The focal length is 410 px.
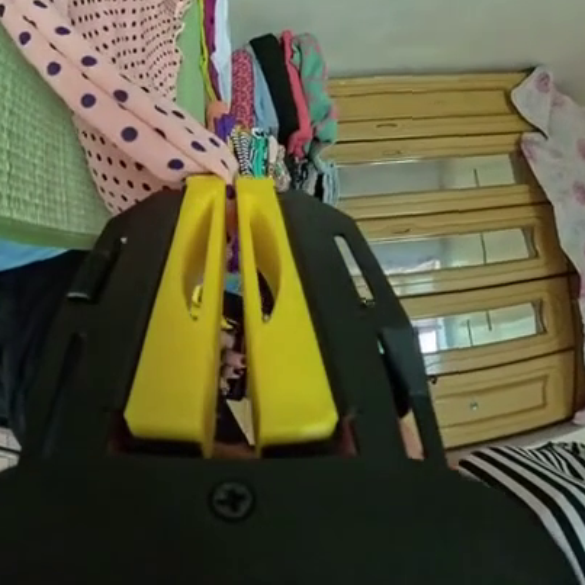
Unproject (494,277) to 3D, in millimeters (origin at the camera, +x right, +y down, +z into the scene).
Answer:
(972, -32, 1889)

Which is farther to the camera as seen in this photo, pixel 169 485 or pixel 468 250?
pixel 468 250

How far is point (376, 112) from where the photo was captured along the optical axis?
5.935 feet

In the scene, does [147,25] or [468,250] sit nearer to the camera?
[147,25]

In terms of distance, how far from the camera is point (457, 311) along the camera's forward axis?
6.216 feet

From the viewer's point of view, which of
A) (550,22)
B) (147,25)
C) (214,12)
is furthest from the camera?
(550,22)

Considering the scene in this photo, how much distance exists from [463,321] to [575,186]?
0.847 metres

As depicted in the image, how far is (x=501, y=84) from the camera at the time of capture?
1.844 metres

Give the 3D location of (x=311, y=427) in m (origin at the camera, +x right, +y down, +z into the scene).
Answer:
(0.004, 0.023, 0.070)

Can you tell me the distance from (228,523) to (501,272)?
210.0 cm

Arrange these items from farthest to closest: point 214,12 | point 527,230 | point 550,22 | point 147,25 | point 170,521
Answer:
point 527,230
point 550,22
point 214,12
point 147,25
point 170,521

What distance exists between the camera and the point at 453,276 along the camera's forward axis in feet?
6.185

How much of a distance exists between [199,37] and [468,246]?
1540 mm

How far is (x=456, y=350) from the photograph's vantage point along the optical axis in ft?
6.227

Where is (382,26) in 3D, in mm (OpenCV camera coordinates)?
(401, -1038, 1410)

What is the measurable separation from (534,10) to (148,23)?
1.712 metres

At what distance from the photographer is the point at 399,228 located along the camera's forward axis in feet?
6.036

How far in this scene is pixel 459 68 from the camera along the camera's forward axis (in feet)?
5.982

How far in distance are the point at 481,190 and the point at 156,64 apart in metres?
1.782

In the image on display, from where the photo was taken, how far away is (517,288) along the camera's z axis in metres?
1.892

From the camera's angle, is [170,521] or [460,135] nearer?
[170,521]

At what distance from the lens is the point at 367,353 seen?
0.080 metres

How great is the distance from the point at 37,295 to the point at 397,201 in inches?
69.24
